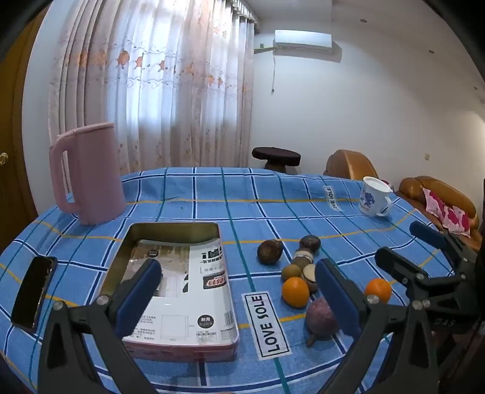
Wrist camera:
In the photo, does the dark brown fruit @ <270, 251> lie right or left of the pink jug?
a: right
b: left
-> a
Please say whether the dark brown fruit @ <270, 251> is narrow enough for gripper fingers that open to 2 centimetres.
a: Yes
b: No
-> b
